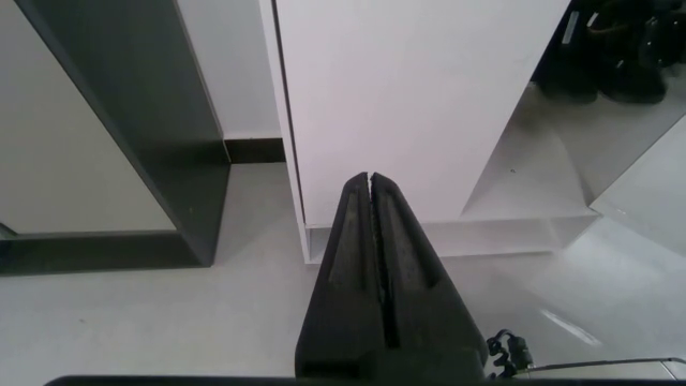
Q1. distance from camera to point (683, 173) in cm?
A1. 45.9

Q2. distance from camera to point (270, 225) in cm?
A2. 71.3

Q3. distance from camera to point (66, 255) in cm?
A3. 63.7

